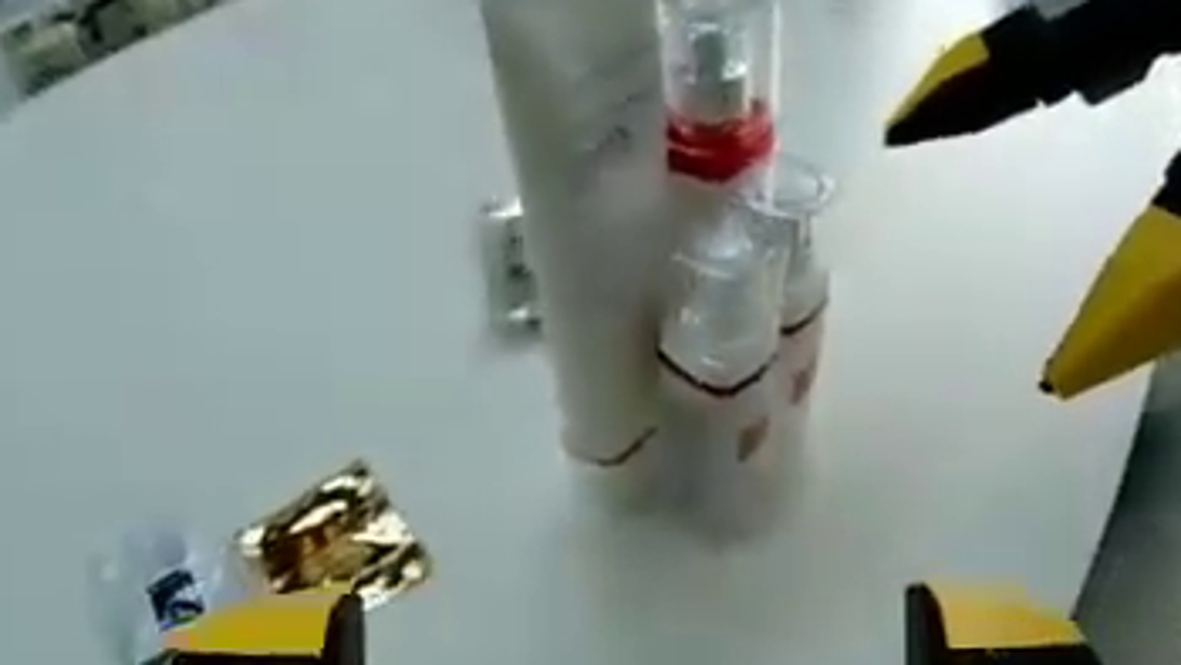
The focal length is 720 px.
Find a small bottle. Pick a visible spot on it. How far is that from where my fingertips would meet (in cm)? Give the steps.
Where the fingertips would meet: pixel (594, 566), depth ≈ 12.4 cm
Small bottle: pixel (723, 312), depth ≈ 17.8 cm
Ahead = object depth − fingertip depth = 17.8 − 12.4 = 5.4 cm
Right of the fingertips ≈ 3.1 cm
Down from the fingertips ≈ -4.5 cm
Distance = √(ahead² + right² + down²) = √(5.4² + 3.1² + (-4.5)²) = 7.7 cm
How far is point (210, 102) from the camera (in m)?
0.603
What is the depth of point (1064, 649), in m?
0.078
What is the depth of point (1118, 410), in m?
0.263
